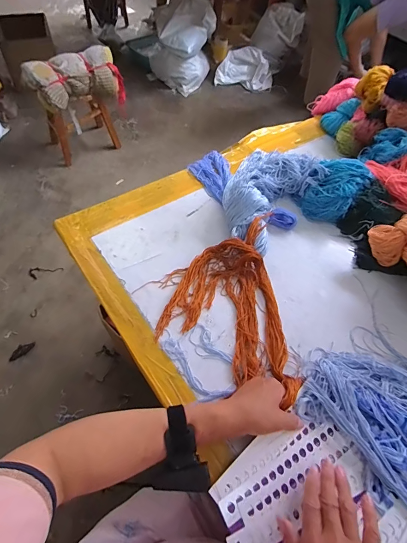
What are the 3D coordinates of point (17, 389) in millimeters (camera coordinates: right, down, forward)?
(-645, 409, 1111)

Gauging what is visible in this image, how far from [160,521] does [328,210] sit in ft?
2.127

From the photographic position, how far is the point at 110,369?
1.152m

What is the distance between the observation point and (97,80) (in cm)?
149.6

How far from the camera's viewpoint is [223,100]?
2.207 meters

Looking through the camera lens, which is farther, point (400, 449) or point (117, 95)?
point (117, 95)

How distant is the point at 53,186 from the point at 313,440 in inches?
65.61

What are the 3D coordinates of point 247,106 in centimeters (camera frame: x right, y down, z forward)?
(30.5, -114.1, 221.8)

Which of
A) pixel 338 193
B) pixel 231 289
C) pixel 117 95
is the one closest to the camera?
pixel 231 289

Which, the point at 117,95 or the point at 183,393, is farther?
the point at 117,95

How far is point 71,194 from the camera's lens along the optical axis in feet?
5.372

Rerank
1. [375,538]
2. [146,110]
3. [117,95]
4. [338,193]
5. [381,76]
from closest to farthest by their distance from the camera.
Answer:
[375,538] < [338,193] < [381,76] < [117,95] < [146,110]

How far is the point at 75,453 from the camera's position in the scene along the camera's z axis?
1.127ft

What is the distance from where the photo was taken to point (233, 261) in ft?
2.074

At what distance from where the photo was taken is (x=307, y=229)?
28.18 inches

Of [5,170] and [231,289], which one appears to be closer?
[231,289]

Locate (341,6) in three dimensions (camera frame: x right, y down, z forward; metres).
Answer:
(0.694, -1.335, 1.615)

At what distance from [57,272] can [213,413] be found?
1204 mm

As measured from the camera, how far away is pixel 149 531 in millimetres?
471

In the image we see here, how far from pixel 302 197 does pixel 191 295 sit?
0.355 meters

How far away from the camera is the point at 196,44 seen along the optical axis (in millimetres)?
2141

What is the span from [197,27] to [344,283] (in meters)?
2.264

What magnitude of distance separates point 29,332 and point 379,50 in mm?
2459
